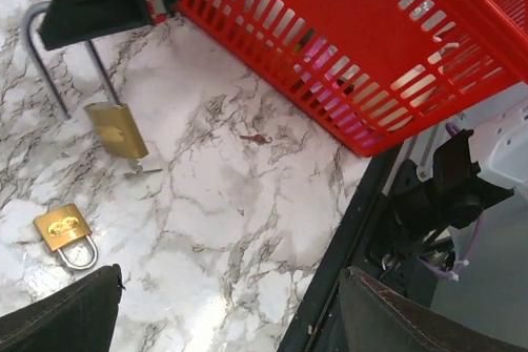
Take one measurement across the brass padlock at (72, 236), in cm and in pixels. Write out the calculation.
Actual span ≈ 3.6 cm
Edge pixels: (51, 250), (89, 226)
Span in pixels = √((89 − 51)² + (250 − 226)²) = 45 px
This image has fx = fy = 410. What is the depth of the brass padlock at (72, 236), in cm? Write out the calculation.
Depth = focal length × actual span ÷ span in pixels = 410 × 3.6 ÷ 45 = 32.8 cm
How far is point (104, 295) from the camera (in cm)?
13.3
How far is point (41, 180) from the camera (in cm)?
36.1
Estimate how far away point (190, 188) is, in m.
0.429
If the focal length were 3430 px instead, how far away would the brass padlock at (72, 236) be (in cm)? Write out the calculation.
Depth = focal length × actual span ÷ span in pixels = 3430 × 3.6 ÷ 45 = 274.4 cm
